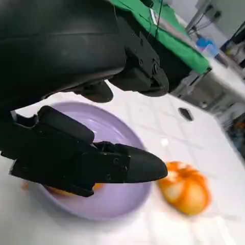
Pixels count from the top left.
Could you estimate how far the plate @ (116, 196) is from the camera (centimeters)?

Roughly 28.6 cm

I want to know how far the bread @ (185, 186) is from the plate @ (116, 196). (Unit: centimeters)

Roughly 12.2 cm

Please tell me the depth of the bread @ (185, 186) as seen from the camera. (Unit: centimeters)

Roughly 33.1 cm

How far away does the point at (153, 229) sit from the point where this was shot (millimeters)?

Roughly 291 mm

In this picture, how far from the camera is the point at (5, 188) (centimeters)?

Roughly 22.6 cm

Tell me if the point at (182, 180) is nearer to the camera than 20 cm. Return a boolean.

False

